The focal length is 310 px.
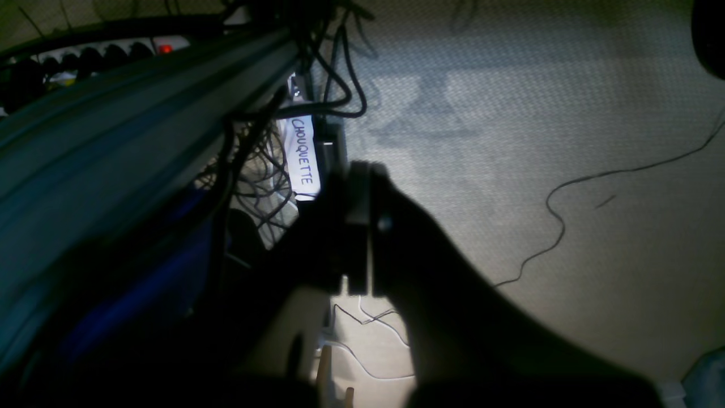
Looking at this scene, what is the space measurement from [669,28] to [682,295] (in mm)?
727

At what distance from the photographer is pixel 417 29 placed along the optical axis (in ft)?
1.73

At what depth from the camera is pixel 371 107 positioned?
0.60 m

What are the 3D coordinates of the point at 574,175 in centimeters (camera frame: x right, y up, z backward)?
(45.8, 6.3, -66.8)

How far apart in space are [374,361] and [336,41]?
960 mm

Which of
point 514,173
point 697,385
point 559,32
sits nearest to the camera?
point 559,32

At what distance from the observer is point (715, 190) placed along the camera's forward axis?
67.6cm

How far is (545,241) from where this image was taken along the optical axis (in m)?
0.77

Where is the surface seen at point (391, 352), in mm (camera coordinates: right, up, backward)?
(94, -482, -1013)

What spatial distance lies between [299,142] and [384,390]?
3.271 ft

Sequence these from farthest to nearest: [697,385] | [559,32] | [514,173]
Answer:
1. [697,385]
2. [514,173]
3. [559,32]

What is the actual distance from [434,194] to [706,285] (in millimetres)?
794

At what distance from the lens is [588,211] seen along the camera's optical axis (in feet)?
2.36

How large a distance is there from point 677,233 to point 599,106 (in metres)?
0.42

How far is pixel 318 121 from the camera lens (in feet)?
1.86

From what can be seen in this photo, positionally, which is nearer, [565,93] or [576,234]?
[565,93]

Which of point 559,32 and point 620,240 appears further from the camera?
point 620,240

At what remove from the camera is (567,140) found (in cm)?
62.9

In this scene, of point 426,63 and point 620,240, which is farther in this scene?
point 620,240

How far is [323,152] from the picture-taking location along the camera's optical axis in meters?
0.58

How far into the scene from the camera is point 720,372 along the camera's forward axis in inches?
34.28

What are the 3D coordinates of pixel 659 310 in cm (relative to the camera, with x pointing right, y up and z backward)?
(84.7, -30.2, -87.3)

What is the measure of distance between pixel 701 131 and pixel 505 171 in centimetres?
38.3
